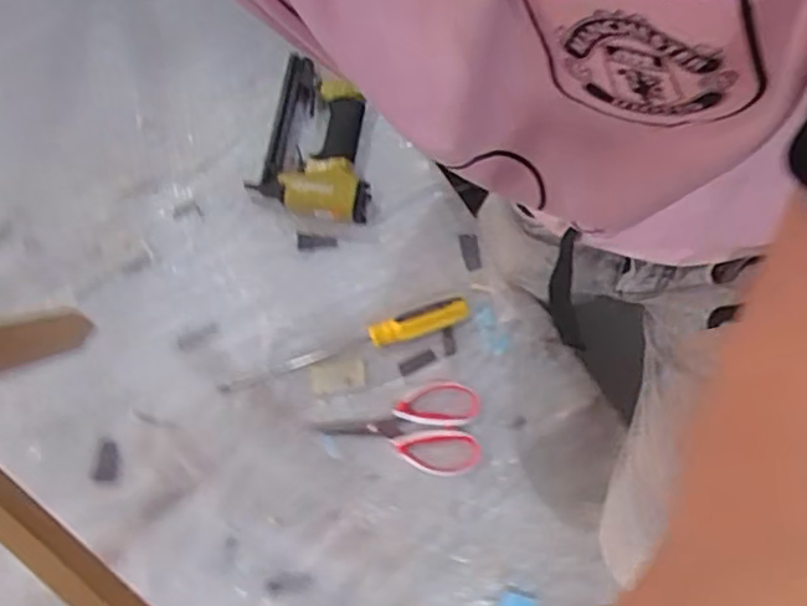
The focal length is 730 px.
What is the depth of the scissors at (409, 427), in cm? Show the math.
Edge pixels: (312, 424), (471, 423)
Physical size across the view ≈ 17.3 cm
Apparent size = √((471 - 312)² + (424 - 423)²) = 159 px
Depth = focal length · physical size / apparent size = 730 · 17.3 / 159 = 79.4 cm
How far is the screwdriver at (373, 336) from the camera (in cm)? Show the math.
Edge pixels: (218, 388), (468, 306)
Physical size across the view ≈ 29.0 cm
Apparent size = √((468 - 218)² + (388 - 306)²) = 263 px
Depth = focal length · physical size / apparent size = 730 · 29.0 / 263 = 80.5 cm
